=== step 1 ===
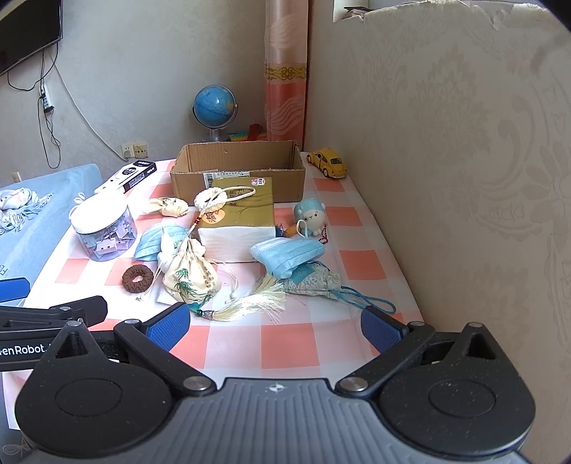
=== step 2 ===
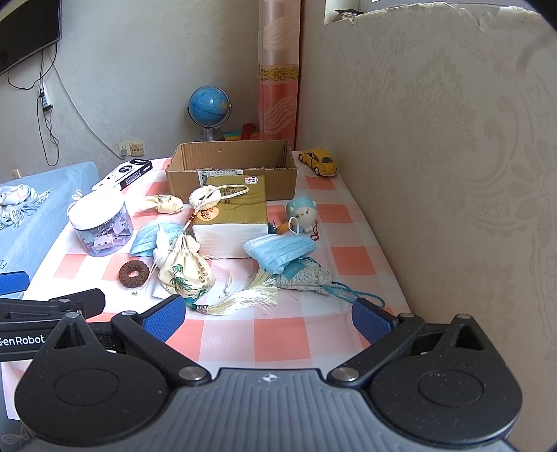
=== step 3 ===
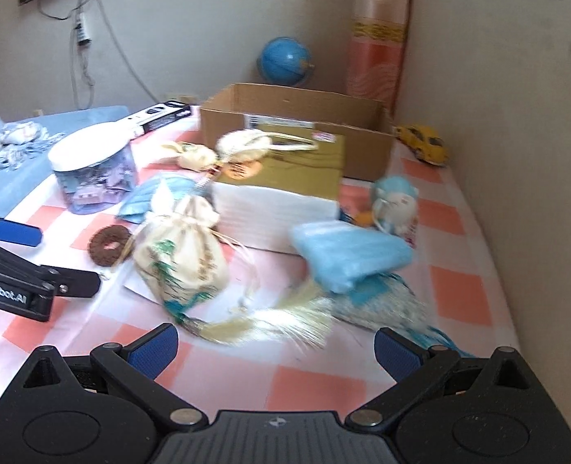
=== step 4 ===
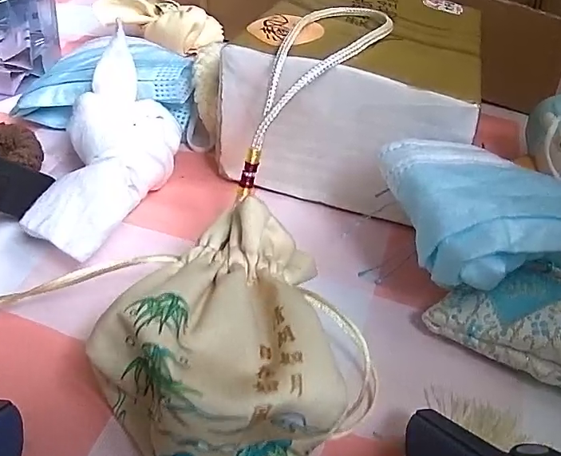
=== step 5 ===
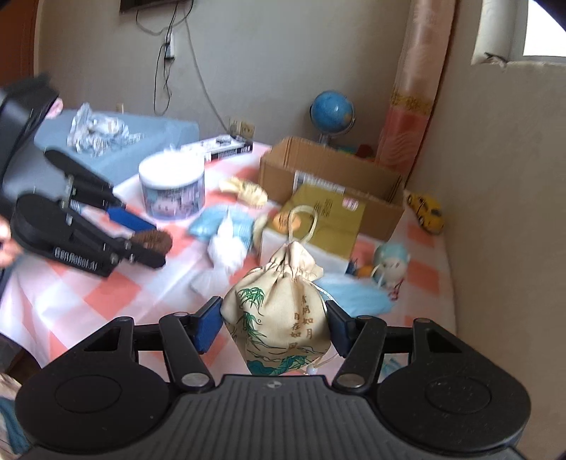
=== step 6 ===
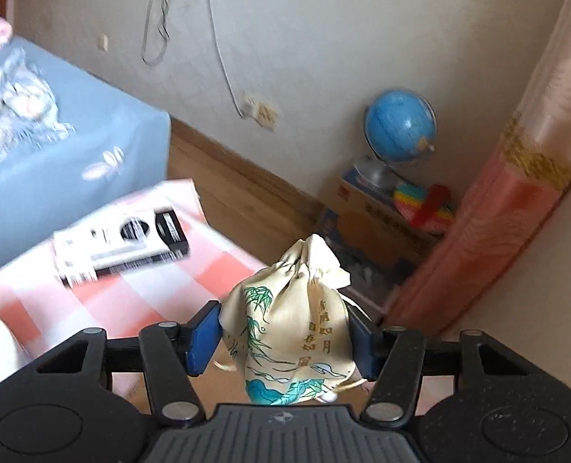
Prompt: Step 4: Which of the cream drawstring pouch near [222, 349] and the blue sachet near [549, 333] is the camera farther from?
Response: Of the cream drawstring pouch near [222, 349] and the blue sachet near [549, 333], the more distant from the viewpoint is the blue sachet.

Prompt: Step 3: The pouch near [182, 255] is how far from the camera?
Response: From where the picture was taken, the pouch near [182, 255] is about 0.19 metres away.

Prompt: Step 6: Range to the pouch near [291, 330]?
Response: Seen from the camera, the pouch near [291, 330] lies at a depth of 0.12 metres.

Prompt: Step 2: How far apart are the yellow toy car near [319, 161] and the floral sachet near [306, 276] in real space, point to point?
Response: Measured in 3D, the distance from the yellow toy car near [319, 161] to the floral sachet near [306, 276] is 0.32 metres.

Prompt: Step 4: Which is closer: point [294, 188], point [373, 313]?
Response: Of point [294, 188] and point [373, 313], the camera is closer to point [373, 313].

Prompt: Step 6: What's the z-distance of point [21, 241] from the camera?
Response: The depth of point [21, 241] is 0.61 metres.

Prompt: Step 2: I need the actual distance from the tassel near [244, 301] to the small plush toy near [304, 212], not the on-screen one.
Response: Going straight from the tassel near [244, 301] to the small plush toy near [304, 212] covers 0.16 metres.

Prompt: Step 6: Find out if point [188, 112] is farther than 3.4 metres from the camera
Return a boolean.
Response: False

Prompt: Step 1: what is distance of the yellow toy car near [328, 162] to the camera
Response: The yellow toy car near [328, 162] sits 0.53 metres from the camera.

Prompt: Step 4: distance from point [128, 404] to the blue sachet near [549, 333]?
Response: distance from point [128, 404] to the blue sachet near [549, 333] is roughly 0.12 metres

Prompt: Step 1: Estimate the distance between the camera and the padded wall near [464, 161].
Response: The distance between the lens and the padded wall near [464, 161] is 0.21 metres.

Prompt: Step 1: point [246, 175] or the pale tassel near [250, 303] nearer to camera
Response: Of point [246, 175] and the pale tassel near [250, 303], the shallower in depth is the pale tassel near [250, 303].

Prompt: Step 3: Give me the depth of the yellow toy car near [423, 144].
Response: Along the camera's viewing axis, the yellow toy car near [423, 144] is 0.41 metres out.

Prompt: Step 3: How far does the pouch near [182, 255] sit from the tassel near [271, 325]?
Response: Straight-line distance, the tassel near [271, 325] to the pouch near [182, 255]: 0.07 metres.

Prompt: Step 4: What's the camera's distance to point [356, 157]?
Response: Looking through the camera, point [356, 157] is about 0.22 metres away.

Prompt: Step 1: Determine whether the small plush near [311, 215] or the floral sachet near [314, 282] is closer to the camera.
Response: In the depth comparison of the small plush near [311, 215] and the floral sachet near [314, 282], the closer one is the floral sachet.

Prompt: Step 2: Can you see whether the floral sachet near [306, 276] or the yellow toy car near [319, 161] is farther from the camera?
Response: Of the pair the floral sachet near [306, 276] and the yellow toy car near [319, 161], the one farther out is the yellow toy car.

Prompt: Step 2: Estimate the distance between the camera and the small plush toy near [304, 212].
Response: Looking through the camera, the small plush toy near [304, 212] is about 0.38 metres away.

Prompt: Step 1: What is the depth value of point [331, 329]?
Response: The range from the camera to point [331, 329] is 0.27 metres.

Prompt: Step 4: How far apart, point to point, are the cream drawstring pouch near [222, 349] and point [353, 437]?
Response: The direct distance between the cream drawstring pouch near [222, 349] and point [353, 437] works out to 0.05 metres.

